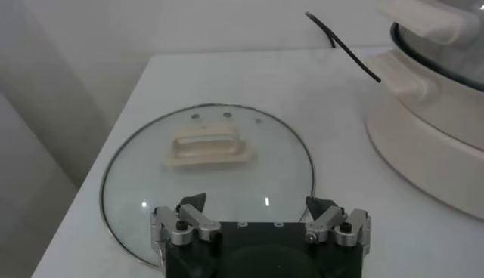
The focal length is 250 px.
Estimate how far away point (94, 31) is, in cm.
56.4
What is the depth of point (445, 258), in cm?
25.6
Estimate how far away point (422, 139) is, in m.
0.285
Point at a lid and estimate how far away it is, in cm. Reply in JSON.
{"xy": [221, 150], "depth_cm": 31.8}
